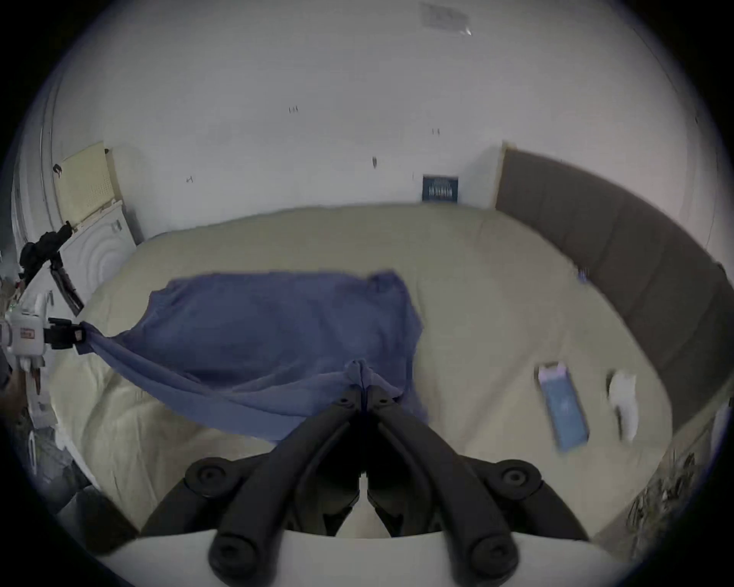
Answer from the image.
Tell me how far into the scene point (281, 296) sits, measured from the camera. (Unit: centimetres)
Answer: 34.9 centimetres
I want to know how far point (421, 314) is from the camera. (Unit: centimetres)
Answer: 36.7 centimetres
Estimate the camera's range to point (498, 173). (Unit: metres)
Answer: 0.798 metres
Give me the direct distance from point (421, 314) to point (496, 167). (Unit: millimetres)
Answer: 962 millimetres
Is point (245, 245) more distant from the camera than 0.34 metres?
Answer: Yes
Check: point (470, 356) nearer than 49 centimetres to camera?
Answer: Yes
